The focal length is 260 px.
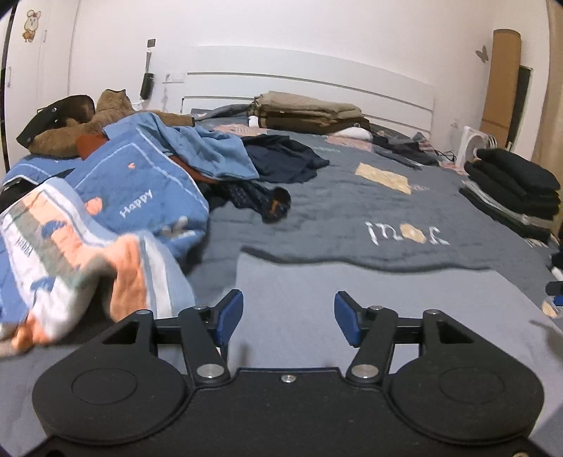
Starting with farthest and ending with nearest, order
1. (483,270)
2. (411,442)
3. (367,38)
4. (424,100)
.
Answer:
(424,100)
(367,38)
(483,270)
(411,442)

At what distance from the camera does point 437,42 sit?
4.480 feet

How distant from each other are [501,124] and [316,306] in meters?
2.145

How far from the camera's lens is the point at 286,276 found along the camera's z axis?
34.0cm

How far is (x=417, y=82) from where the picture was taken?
1517 millimetres

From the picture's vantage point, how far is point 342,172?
0.802 m

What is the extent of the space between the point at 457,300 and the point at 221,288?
1.101 ft

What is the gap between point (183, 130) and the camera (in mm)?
482

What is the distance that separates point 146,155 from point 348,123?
1.267 metres

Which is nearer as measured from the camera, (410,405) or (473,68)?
(410,405)

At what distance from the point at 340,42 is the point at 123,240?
180.2 cm

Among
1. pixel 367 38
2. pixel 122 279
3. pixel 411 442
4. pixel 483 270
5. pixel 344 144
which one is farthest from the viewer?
pixel 367 38

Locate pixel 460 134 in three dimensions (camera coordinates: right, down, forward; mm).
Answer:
(1429, -816, 1744)

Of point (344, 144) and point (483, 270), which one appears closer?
point (483, 270)

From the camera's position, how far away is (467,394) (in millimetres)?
44

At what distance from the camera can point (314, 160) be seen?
814 millimetres

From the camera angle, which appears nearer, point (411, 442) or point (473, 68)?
point (411, 442)

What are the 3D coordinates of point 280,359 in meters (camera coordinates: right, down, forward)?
(-0.008, 0.121, 0.231)

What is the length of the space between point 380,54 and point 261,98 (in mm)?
939

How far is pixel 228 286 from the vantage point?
1.005 feet

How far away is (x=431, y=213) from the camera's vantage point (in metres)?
0.619

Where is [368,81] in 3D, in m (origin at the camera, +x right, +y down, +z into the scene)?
(0.530, -1.007, 1.495)

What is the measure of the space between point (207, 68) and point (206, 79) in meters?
0.081
